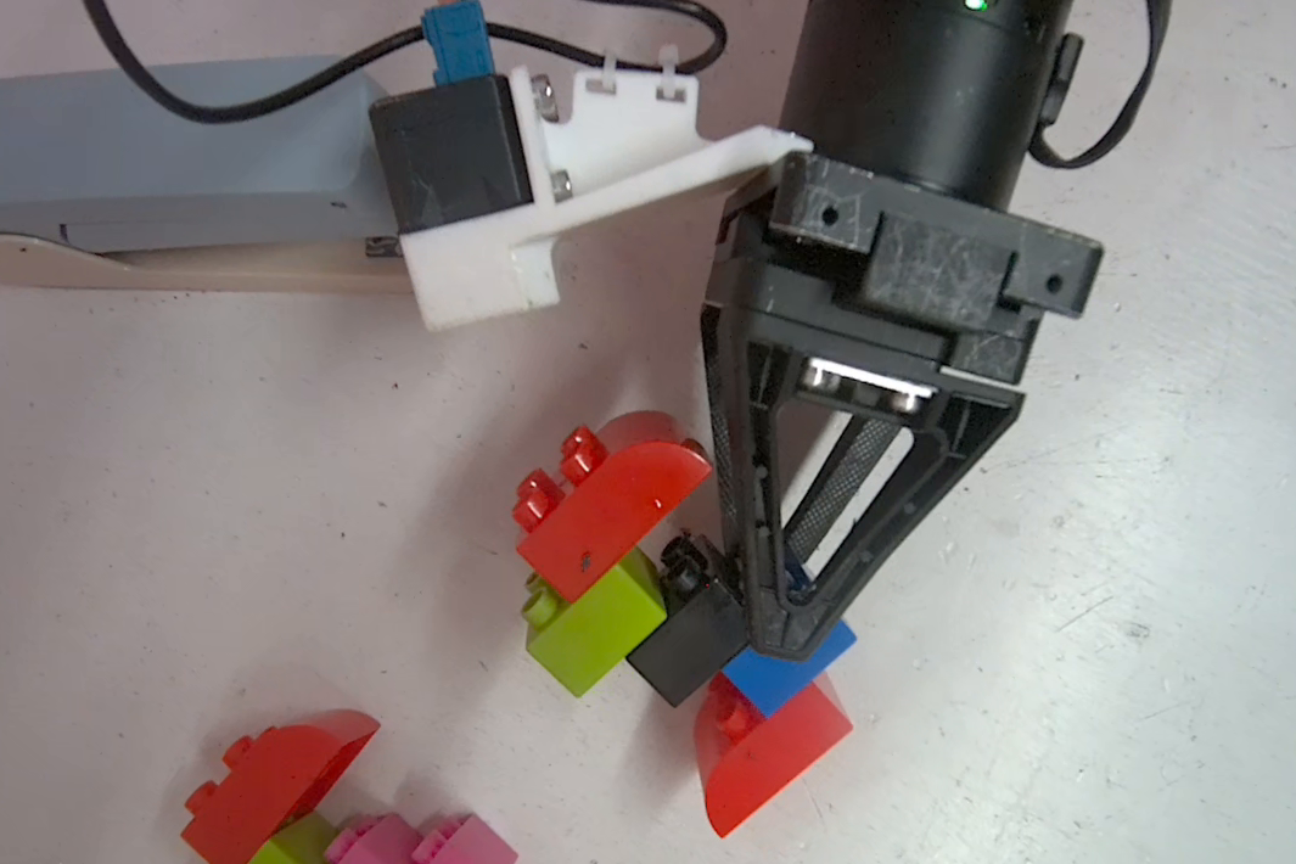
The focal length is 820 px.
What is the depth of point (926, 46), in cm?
15.8
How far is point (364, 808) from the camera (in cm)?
25.7
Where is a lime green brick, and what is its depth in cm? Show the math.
Pixel: (585, 633)
Edge pixels: (525, 644), (664, 608)
Size in the image = sqrt((664 - 525)**2 + (644 - 608)**2) = 144 px
Physical size ~ 3.6 cm
Depth = focal length * physical size / size in the image = 820 * 3.6 / 144 = 20.5 cm
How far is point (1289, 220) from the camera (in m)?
0.27
